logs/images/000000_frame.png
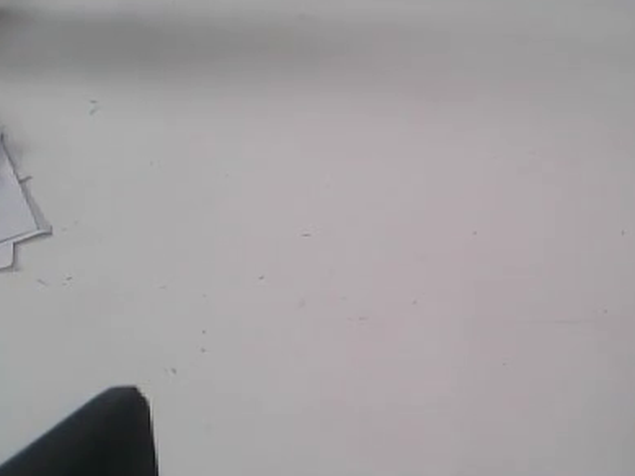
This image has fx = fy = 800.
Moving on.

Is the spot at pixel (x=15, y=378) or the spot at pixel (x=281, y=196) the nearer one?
spot at pixel (x=15, y=378)
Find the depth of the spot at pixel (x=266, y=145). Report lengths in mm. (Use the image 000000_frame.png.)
429
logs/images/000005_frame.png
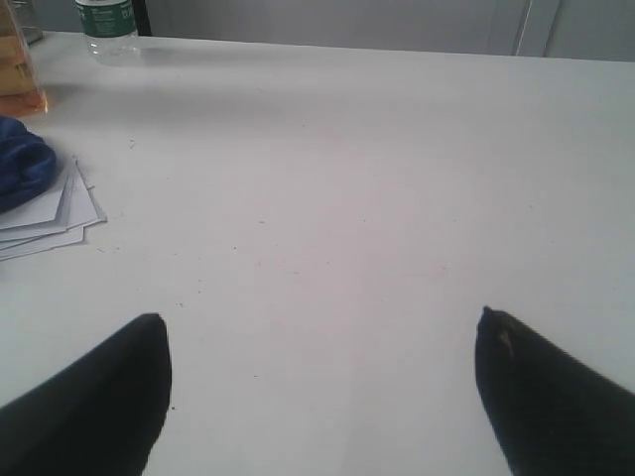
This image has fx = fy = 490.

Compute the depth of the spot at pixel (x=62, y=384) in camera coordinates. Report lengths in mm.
84
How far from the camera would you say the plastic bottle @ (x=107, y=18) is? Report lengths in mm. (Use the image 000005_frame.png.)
570
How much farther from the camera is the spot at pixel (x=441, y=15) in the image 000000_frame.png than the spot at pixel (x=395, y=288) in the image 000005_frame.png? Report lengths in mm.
265
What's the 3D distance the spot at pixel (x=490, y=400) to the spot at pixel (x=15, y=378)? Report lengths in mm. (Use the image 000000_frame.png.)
169
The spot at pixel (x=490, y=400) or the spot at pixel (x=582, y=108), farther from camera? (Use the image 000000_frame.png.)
spot at pixel (x=582, y=108)
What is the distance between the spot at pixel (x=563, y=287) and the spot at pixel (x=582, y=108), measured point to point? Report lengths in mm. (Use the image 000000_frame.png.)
166
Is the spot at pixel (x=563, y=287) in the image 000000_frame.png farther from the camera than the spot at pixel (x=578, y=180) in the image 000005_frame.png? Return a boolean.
false
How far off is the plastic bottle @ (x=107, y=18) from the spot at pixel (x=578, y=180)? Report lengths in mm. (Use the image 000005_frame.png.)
526
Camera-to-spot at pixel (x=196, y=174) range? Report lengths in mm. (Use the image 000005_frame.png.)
413
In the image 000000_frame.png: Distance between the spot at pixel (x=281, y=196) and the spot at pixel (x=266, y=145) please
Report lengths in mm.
49
